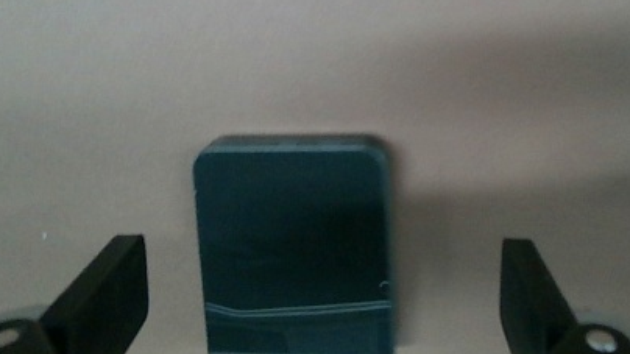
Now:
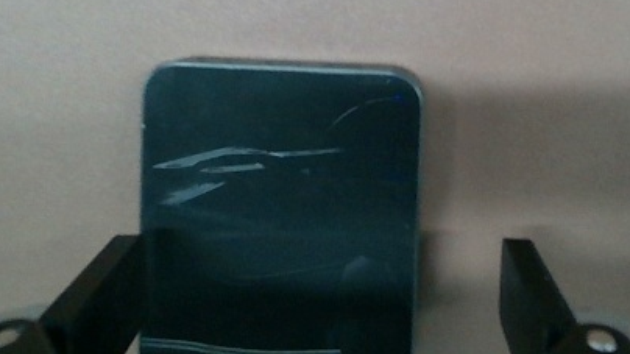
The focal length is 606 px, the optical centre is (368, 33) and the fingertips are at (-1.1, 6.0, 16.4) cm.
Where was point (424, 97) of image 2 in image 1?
[390, 160]
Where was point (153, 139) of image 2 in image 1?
[204, 212]
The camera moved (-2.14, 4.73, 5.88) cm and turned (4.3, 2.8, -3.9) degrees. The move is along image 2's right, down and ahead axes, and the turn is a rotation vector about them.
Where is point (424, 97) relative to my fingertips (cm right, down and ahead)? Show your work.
In image 1: (390, 160)
Lens distortion: small
Corrected for the turn = (390, 160) rotated by (-4.3, -2.8, 3.9) degrees = (350, 208)
Disparity in y = 208 - 97 = 111 px
Pixels from centre = 208 - 33 = 175 px
Depth = (focal length * move down - pixels from centre * move ahead) / disparity = (606 * 4.73 - 175 * 5.88) / 111 = (2866.38 - 1029) / 111 = 1837.38 / 111 = 16.6 cm
Right of the camera = (x - centre x) * depth / focal length = (424 - 368) * 16.6 / 606 = 1.5 cm
Down from the camera = (y - centre y) * depth / focal length = (97 - 33) * 16.6 / 606 = 1.8 cm
From the fingertips = (right, down, depth) - fingertips = (1.5, 1.8, 16.6) - (-1.1, 6.0, 16.4) = (2.6, -4.2, 0.2) cm
If I closed now, would that point be between the fingertips? no
